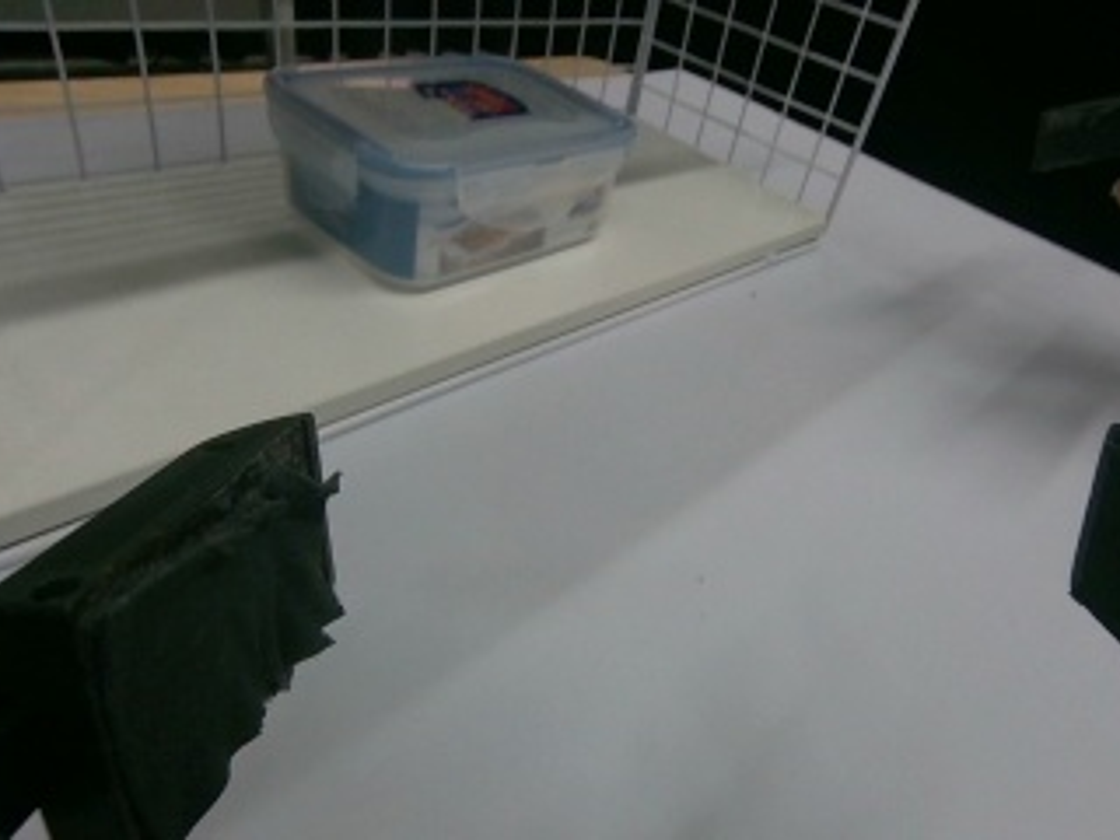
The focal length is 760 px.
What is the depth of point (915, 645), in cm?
21.6
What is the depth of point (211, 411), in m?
0.207
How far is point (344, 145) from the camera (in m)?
0.243
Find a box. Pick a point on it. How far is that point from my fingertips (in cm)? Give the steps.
Where the fingertips would meet: pixel (699, 463), depth ≈ 11.2 cm
Box: pixel (453, 155), depth ≈ 24.9 cm
Ahead = object depth − fingertip depth = 24.9 − 11.2 = 13.7 cm
Right of the fingertips ≈ -6.8 cm
Down from the fingertips ≈ -9.3 cm
Straight-line distance = √(ahead² + right² + down²) = √(13.7² + (-6.8)² + (-9.3)²) = 17.9 cm
